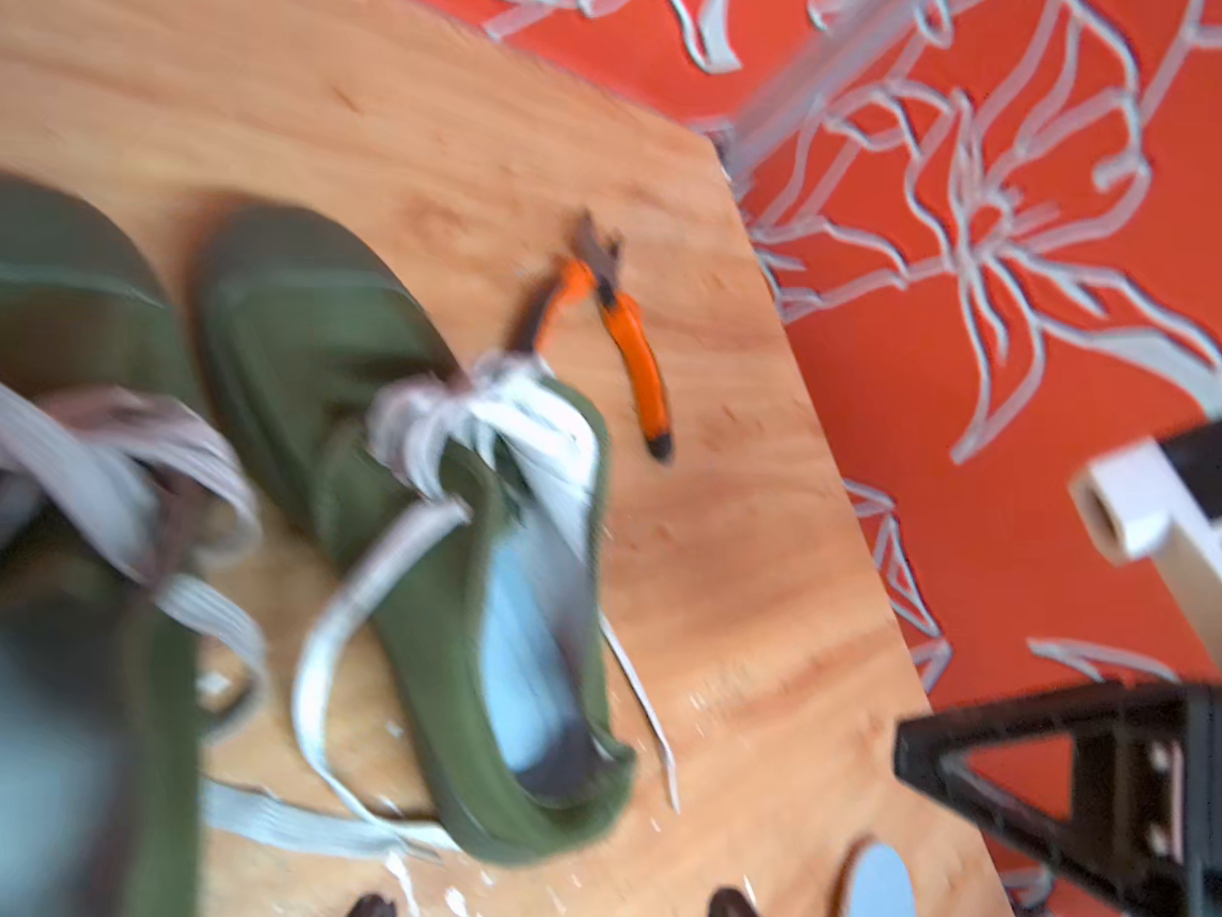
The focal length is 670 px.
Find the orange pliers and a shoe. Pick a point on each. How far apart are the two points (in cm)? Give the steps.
Orange pliers: pixel (585, 276), depth ≈ 40.5 cm
Shoe: pixel (440, 475), depth ≈ 22.8 cm
Offset across the image ≈ 14.3 cm
Depth offset = 40.5 - 22.8 = 17.7 cm
Distance = sqrt(offset across the image^2 + depth offset^2) = sqrt(14.3^2 + 17.7^2) = 22.8 cm
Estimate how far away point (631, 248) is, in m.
0.48
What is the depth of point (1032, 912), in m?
0.58
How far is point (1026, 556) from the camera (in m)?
0.56
